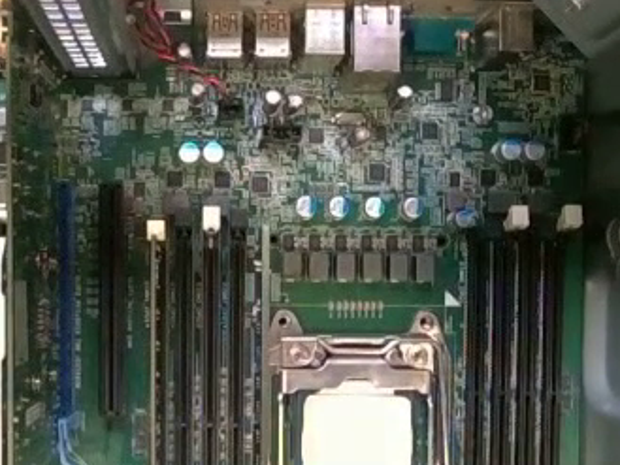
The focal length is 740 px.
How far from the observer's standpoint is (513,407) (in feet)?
0.993

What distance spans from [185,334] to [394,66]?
124mm

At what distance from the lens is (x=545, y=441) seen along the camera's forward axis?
302 mm

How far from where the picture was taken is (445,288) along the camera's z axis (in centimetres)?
30.3

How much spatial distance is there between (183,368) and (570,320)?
0.155 meters

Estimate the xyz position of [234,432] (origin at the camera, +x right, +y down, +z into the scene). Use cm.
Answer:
(-2.9, 7.8, 28.4)

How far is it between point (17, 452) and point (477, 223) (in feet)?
0.637

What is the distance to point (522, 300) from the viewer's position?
306mm

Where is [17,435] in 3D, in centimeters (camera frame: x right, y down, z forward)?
(-8.9, 6.2, 21.2)

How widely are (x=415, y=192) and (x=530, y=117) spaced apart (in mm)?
55

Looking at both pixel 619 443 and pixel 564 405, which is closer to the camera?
pixel 619 443

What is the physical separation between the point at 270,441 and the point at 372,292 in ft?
0.233

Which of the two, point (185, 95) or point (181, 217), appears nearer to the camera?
point (181, 217)

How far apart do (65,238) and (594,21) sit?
195mm

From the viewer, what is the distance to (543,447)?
302mm

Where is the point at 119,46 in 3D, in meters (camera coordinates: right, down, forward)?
(-0.067, -0.065, 0.262)

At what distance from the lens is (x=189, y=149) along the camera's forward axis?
284mm

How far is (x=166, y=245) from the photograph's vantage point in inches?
11.03

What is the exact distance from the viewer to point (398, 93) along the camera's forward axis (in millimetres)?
296

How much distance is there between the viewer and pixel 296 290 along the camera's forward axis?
0.295 meters
